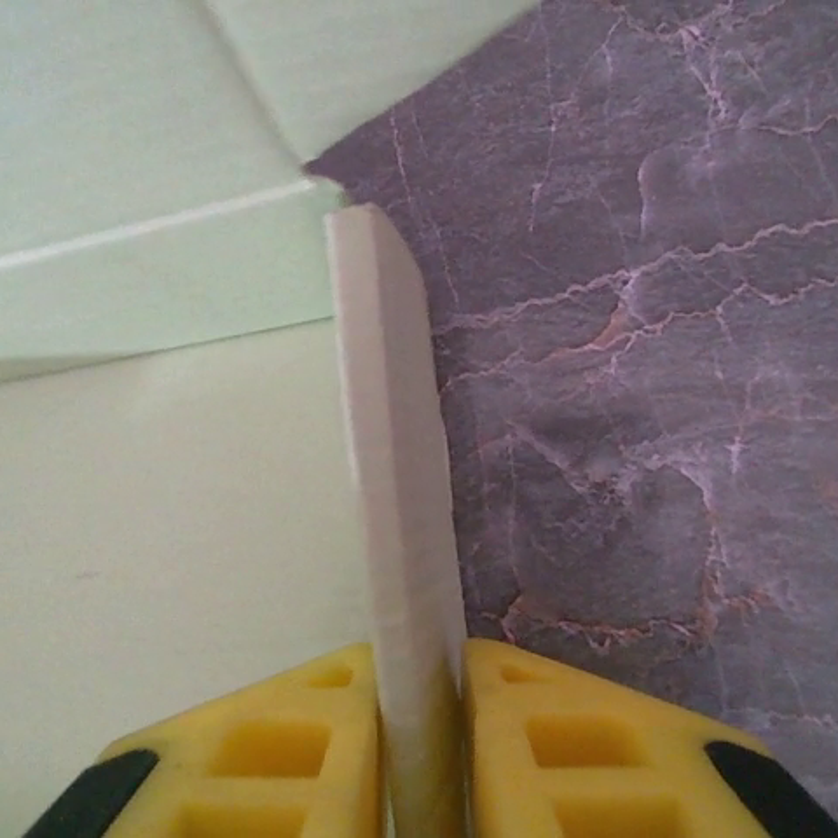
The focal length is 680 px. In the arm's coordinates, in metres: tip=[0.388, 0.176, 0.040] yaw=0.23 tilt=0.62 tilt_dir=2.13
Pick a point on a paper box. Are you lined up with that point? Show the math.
Paper box: at (400, 507)
Going straight down, the gripper lands at: (425, 670)
Offset right in the picture ≈ 0.002 m
Offset up in the picture ≈ 0.023 m
Picture right, in the arm's axes = (cos(yaw), sin(yaw)) = (cos(0.23), sin(0.23)) = (0.974, 0.228)
Picture up, in the arm's axes = (-sin(yaw), cos(yaw)) = (-0.228, 0.974)
Move = offset right × picture right + offset up × picture up = 0.002 × (0.974, 0.228) + 0.023 × (-0.228, 0.974) = (-0.003, 0.023) m
Target = tip + move = (0.388, 0.176) + (-0.003, 0.023) = (0.385, 0.199) m
Distance to move = √((-0.003)² + 0.023²) = 0.023 m
Lined up (within 0.02 m)? 0.023 ≥ 0.02, so no
